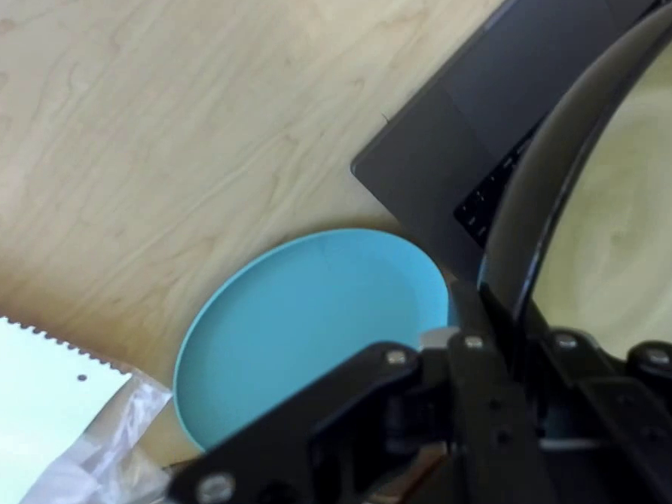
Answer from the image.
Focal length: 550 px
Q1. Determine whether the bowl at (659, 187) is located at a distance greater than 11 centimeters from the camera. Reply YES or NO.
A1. YES

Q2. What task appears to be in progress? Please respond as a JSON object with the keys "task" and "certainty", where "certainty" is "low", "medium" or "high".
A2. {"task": "moving a bowl-like object above a table", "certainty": "medium"}

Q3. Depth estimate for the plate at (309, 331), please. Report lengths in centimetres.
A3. 49.7 centimeters

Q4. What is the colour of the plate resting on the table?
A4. Light blue or turquoise

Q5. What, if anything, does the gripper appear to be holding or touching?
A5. The gripper appears to be holding the rim of a round, bowl-like object with a dark outer side and a pale interior.

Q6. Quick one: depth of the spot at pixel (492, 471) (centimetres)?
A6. 7.7 centimeters

